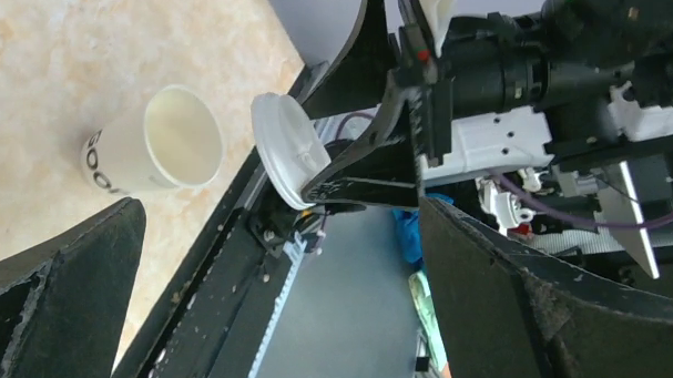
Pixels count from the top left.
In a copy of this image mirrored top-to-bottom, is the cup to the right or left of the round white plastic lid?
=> Left
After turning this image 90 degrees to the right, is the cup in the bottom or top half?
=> Top
